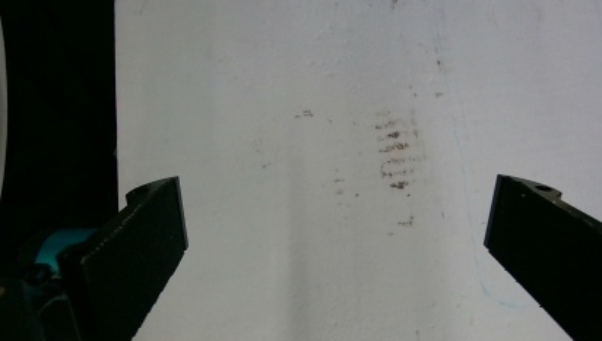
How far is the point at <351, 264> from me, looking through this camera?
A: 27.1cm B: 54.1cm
A
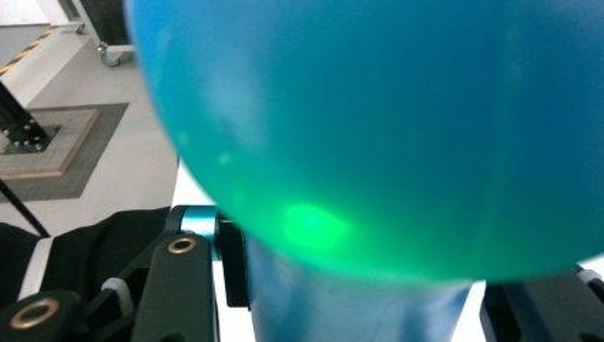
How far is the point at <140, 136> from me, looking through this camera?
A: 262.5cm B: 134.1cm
B
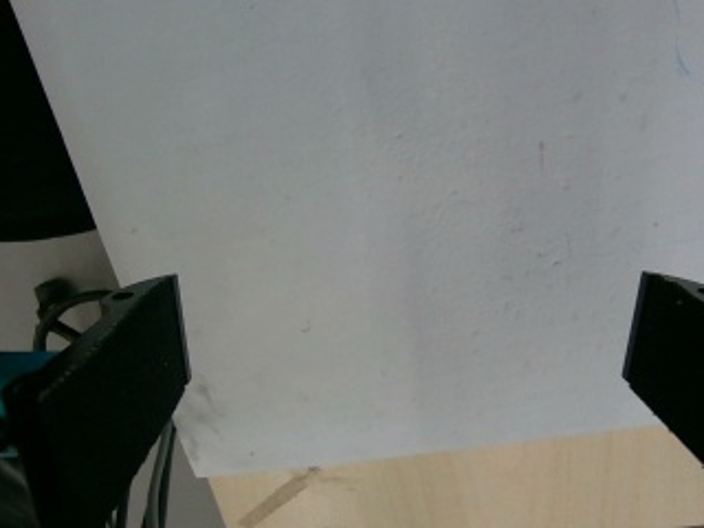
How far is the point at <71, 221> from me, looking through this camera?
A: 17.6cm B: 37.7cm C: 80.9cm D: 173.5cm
B
